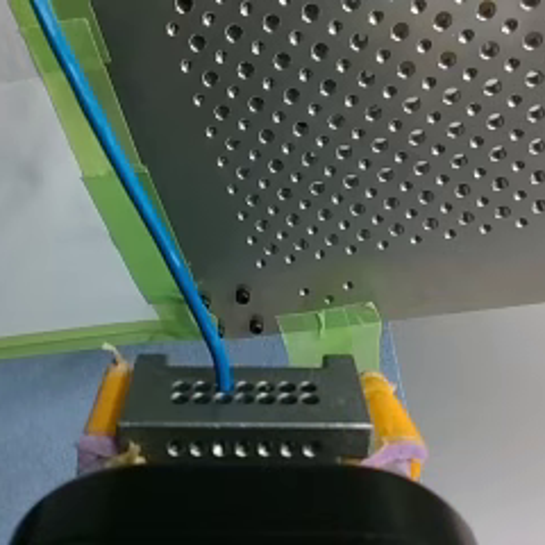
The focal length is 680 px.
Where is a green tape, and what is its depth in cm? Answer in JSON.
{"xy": [339, 330], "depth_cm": 48.6}
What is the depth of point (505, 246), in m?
0.418
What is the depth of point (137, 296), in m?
0.495
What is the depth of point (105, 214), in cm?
44.3
